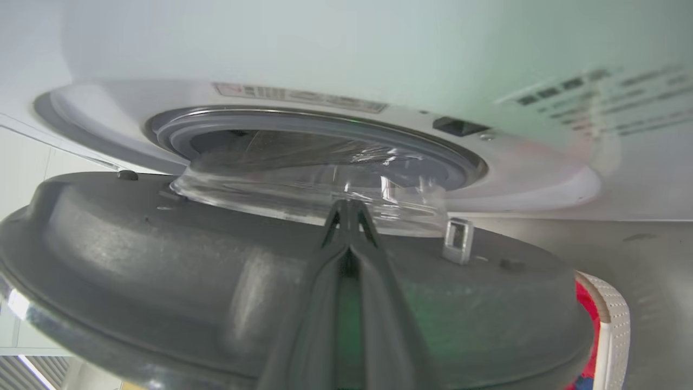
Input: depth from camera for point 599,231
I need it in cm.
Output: 45.0 centimetres.
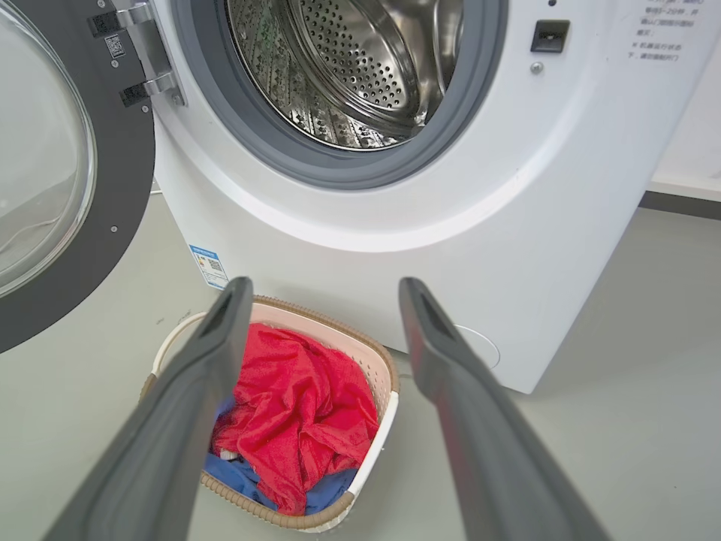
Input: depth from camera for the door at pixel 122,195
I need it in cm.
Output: 43.0 centimetres.
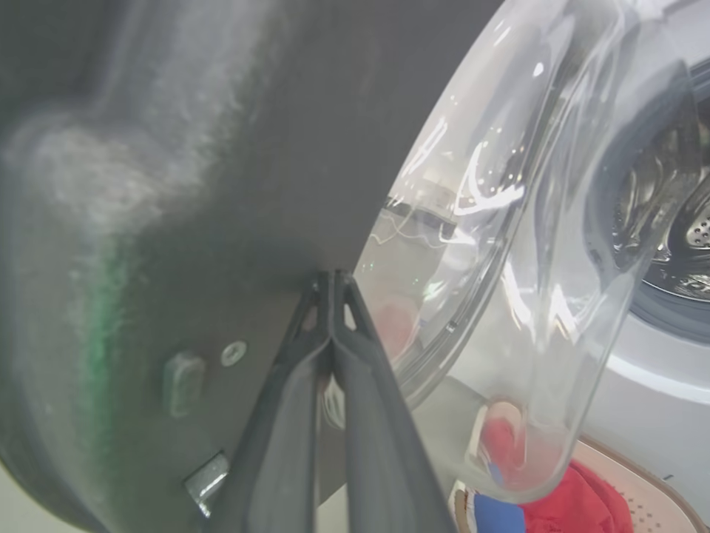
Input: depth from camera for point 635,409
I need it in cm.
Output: 51.6 centimetres.
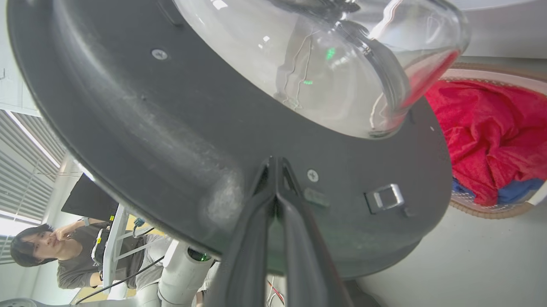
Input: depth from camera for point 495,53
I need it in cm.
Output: 38.5 centimetres.
